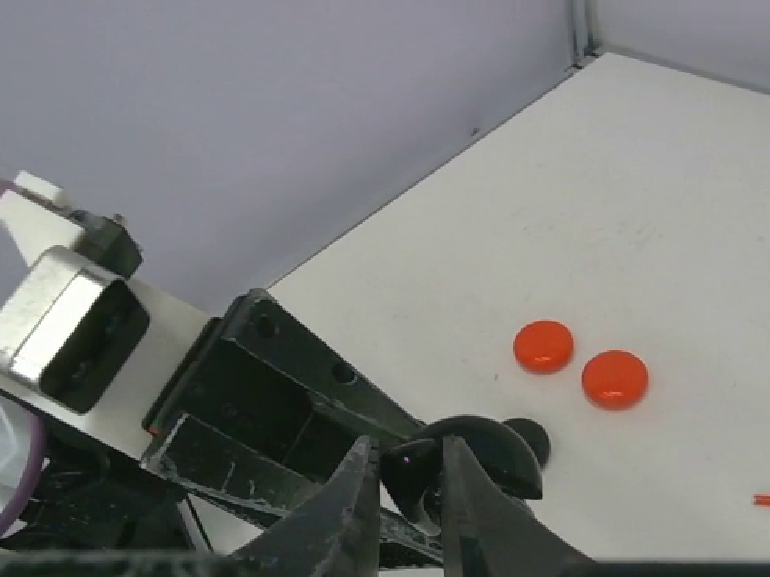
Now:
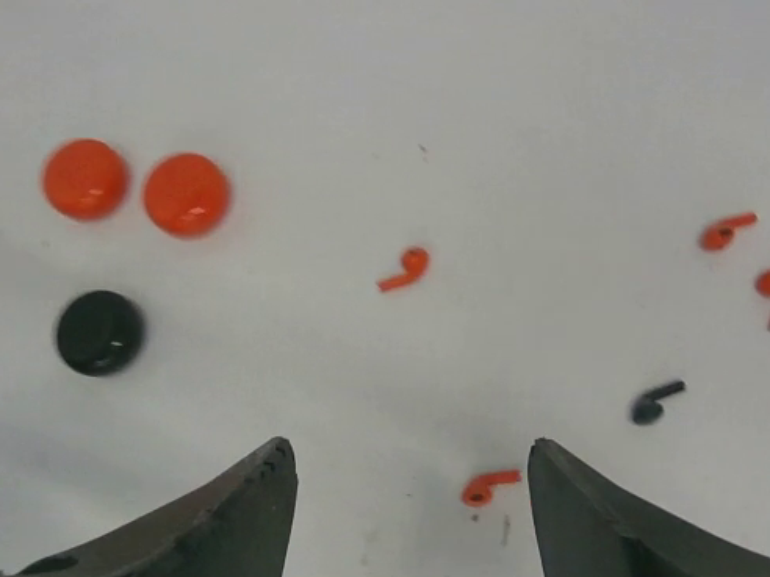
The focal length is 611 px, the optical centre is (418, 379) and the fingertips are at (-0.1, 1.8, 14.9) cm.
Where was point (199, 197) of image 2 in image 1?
[622, 384]
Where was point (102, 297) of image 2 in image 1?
[527, 424]
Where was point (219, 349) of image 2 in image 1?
[602, 493]
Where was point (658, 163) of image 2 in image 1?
out of view
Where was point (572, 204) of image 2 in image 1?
out of view
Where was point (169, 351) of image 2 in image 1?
[564, 477]
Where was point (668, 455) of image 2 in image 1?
out of view
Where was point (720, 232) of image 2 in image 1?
out of view
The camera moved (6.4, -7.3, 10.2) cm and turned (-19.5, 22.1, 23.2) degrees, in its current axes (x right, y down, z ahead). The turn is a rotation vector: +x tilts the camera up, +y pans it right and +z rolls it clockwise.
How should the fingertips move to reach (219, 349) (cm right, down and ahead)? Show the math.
In image 1: (602, 493)
Lens distortion: small
Corrected for the turn = (602, 493) rotated by (19.5, -22.1, -23.2) degrees = (352, 253)
Disparity in x = 352 − 219 = 133 px
Pixels from centre = 352 − 418 = -66 px
Depth = (focal length × move right − pixels from centre × move ahead) ÷ disparity = (611 × 6.4 − (-66) × 10.2) ÷ 133 = (3910.4 − (-673.2)) ÷ 133 = 4583.6 ÷ 133 = 34.5 cm
Right of the camera = (x − centre x) × depth ÷ focal length = (219 − 418) × 34.5 ÷ 611 = -11.2 cm
Down from the camera = (y − centre y) × depth ÷ focal length = (349 − 379) × 34.5 ÷ 611 = -1.7 cm
From the fingertips = (right, down, depth) − fingertips = (-11.2, -1.7, 34.5) − (-0.1, 1.8, 14.9) = (-11.1, -3.5, 19.6) cm
Would the fingertips close on that exact spot? no
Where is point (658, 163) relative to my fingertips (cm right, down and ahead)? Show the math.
In image 1: out of view, so can't triangulate
Depth ≈ 33.2 cm
Right of the camera ≈ 13.1 cm
Down from the camera ≈ -11.9 cm
From the fingertips = (right, down, depth) − fingertips = (13.1, -11.9, 33.2) − (-0.1, 1.8, 14.9) = (13.2, -13.7, 18.3) cm
Would the fingertips close on that exact spot? no
